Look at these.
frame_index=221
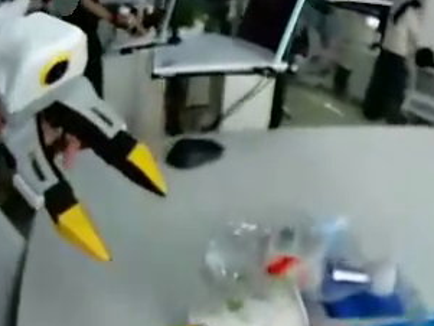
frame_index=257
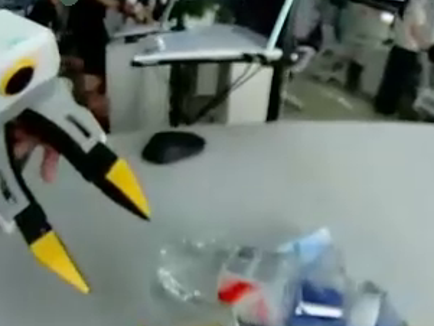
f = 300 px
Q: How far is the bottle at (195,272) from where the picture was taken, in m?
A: approx. 0.28 metres
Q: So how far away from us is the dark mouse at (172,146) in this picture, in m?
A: approx. 0.46 metres
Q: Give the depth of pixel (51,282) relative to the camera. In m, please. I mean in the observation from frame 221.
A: approx. 0.28 metres
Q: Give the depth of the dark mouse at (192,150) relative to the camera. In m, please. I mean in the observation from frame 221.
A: approx. 0.50 metres
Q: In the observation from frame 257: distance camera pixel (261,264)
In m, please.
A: approx. 0.21 metres
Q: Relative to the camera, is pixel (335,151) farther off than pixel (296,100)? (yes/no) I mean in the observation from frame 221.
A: no
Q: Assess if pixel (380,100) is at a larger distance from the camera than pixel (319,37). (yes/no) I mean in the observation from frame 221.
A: no
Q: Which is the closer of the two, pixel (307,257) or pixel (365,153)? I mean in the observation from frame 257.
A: pixel (307,257)
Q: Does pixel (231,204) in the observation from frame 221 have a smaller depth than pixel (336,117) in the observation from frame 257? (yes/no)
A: yes
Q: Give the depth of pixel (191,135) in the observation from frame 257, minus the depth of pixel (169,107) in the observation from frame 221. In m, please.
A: -1.42 metres
